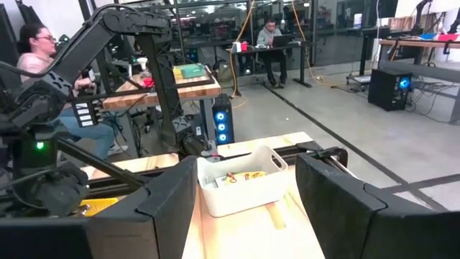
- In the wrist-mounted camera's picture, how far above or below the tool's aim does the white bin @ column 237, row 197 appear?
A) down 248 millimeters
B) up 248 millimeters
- A
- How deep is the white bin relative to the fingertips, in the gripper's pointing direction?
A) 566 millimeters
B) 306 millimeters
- B
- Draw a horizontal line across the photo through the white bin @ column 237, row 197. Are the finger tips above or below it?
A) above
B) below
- A
